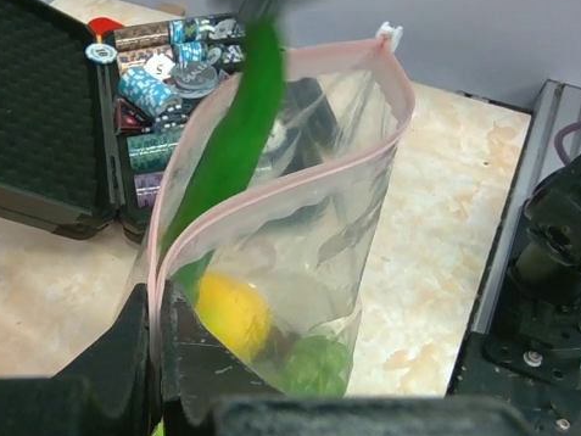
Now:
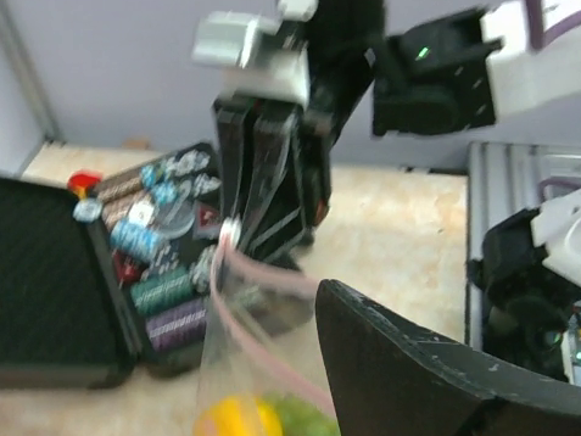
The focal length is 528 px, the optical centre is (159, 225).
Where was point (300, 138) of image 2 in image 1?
moved
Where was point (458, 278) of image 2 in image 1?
[492, 214]
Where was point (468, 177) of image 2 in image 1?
[532, 116]
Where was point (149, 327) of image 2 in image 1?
[137, 183]
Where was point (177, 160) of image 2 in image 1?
[212, 23]
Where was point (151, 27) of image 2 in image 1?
out of view
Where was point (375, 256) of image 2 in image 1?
[406, 173]
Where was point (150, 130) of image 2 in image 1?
[189, 1]
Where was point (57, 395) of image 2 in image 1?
[22, 236]
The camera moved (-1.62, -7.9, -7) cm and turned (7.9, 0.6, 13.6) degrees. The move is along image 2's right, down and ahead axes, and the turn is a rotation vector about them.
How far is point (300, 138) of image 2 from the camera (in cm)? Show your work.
In image 1: it moved, so can't triangulate
Depth by eye ≈ 33.4 cm
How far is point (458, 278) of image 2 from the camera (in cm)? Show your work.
In image 1: (492, 214)
Lens distortion: small
Corrected for the turn = (492, 214) rotated by (-7.9, -0.6, -13.6) degrees = (480, 209)
Shift in y = 209 - 278 = -69 px
Pixels from centre = 209 - 225 = -16 px
Depth = (focal length · move down - pixels from centre · move ahead) / shift = (528 · (-7.9) - (-16) · (-7)) / (-69) = (-4171.2 - 112) / (-69) = -4283.2 / (-69) = 62.1 cm
